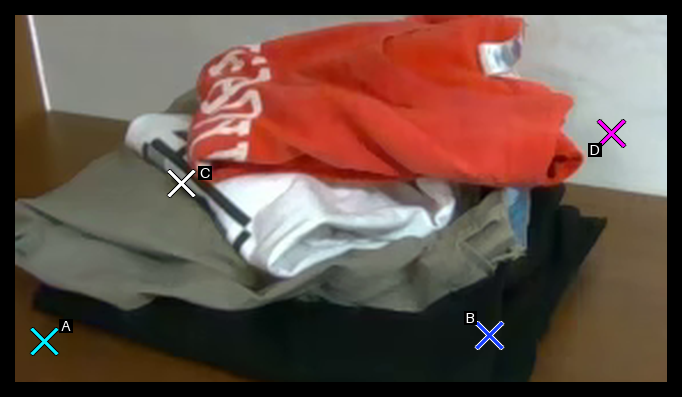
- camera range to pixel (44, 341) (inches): 16.7
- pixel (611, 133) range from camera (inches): 23.2
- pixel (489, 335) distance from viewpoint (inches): 13.6
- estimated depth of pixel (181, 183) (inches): 17.5
